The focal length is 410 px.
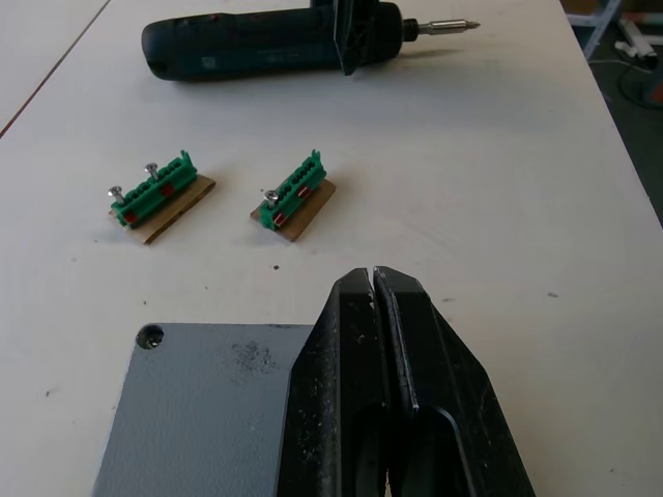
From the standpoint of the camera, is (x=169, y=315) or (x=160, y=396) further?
(x=169, y=315)

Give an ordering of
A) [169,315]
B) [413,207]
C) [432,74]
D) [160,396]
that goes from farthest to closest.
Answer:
[432,74]
[413,207]
[169,315]
[160,396]

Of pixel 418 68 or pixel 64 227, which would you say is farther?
pixel 418 68

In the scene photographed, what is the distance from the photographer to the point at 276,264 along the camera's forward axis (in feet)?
0.658

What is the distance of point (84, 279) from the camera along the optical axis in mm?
192

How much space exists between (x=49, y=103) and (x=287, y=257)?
19.5cm

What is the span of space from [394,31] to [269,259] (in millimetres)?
172

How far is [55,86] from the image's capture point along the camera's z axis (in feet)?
0.879

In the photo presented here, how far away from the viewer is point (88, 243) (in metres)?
0.203

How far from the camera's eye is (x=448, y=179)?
236 mm

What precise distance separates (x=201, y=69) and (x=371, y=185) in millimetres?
142

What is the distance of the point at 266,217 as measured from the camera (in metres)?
0.201

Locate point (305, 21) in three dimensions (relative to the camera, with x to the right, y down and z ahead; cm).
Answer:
(-1.6, -14.5, 25.5)

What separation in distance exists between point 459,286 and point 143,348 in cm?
14.3

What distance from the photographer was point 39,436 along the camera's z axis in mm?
154

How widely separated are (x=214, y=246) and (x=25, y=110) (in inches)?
6.62

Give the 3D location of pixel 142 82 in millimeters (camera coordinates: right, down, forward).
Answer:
(-127, -114, 272)

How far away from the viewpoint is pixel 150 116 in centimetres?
25.3

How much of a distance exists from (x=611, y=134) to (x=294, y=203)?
0.222 m

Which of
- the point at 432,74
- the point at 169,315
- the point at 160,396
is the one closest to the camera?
the point at 160,396

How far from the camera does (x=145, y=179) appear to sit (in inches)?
8.87

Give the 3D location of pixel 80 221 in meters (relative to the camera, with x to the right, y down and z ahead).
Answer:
(-0.129, -0.015, 0.209)

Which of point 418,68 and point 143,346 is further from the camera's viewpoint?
point 418,68
